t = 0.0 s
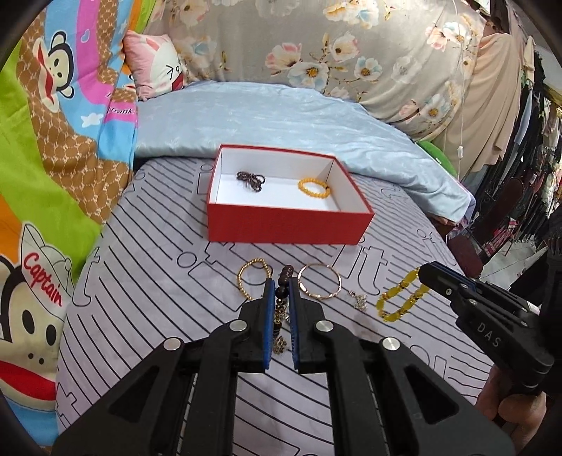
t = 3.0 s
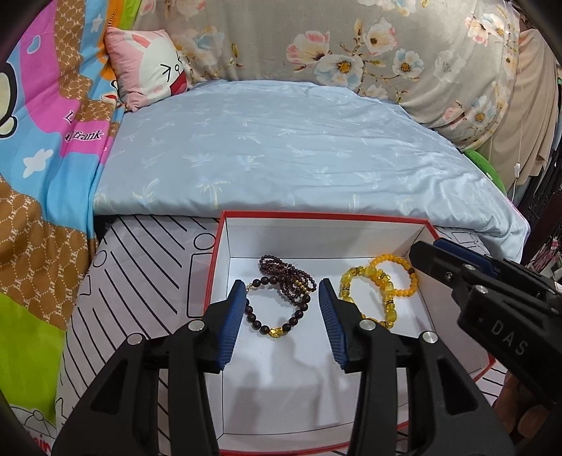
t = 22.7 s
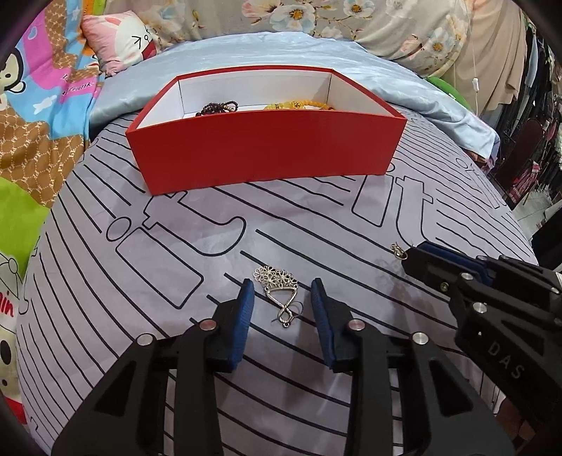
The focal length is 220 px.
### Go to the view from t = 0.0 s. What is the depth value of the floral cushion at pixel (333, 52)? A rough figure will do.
84 cm from the camera.

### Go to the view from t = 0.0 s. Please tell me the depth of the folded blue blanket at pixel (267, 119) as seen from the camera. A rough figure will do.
The folded blue blanket at pixel (267, 119) sits about 60 cm away.

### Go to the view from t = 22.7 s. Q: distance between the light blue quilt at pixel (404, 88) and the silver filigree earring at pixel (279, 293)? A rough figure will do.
It's about 56 cm.

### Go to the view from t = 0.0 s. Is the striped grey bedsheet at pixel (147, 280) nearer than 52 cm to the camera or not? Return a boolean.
True

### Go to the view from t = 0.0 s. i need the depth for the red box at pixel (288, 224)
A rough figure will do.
The camera is 28 cm from the red box at pixel (288, 224).

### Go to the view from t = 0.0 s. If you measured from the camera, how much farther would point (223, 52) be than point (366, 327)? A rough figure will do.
It's 56 cm deeper.

